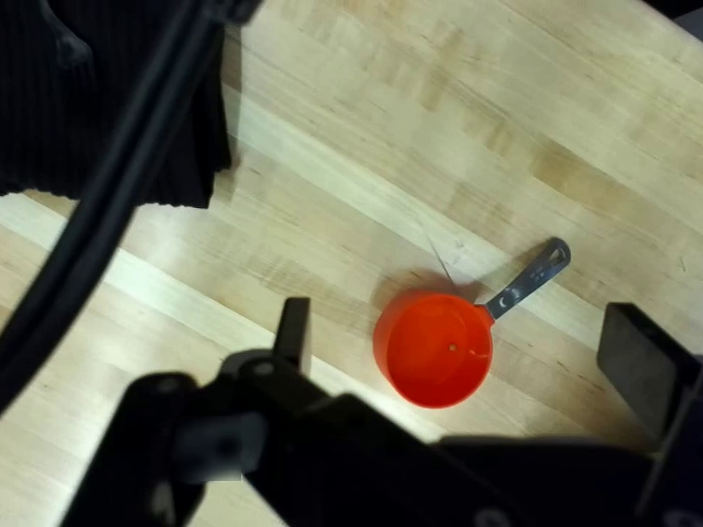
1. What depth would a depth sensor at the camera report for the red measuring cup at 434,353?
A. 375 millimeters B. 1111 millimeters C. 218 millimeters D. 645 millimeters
A. 375 millimeters
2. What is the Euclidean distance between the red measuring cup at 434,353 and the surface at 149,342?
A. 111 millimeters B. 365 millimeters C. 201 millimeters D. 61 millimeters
C. 201 millimeters
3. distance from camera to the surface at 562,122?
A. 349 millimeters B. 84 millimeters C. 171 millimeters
A. 349 millimeters
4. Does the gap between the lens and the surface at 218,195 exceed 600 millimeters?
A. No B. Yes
A. No
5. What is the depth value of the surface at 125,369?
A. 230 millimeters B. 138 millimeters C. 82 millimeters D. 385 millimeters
D. 385 millimeters
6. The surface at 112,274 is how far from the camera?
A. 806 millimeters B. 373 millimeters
B. 373 millimeters
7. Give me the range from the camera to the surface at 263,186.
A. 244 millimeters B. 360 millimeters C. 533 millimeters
B. 360 millimeters
